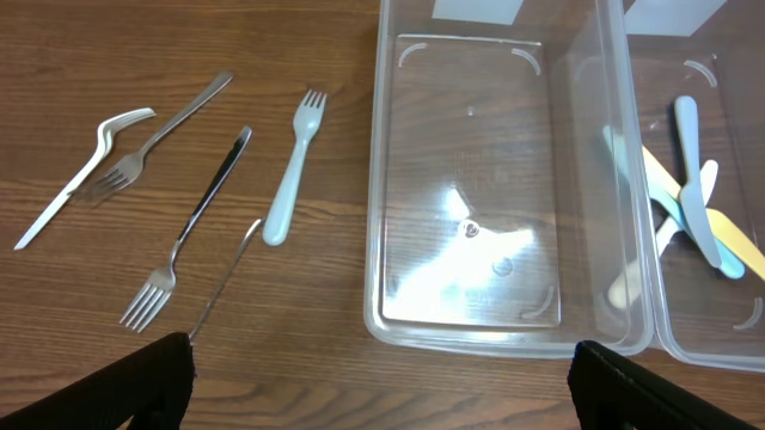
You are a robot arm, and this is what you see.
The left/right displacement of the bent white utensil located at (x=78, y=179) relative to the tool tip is 0.28 meters left.
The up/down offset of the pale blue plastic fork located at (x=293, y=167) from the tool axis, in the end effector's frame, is 0.05 meters down.
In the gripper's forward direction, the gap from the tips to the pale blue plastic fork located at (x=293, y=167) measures 0.28 meters.
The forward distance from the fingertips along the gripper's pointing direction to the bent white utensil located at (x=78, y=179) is 0.26 meters.
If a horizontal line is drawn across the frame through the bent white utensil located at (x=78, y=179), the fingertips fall below it.
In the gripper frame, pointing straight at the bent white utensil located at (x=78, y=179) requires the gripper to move down.
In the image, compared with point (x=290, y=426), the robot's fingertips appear higher.
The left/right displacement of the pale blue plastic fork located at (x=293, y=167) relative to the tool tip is 0.08 meters left.
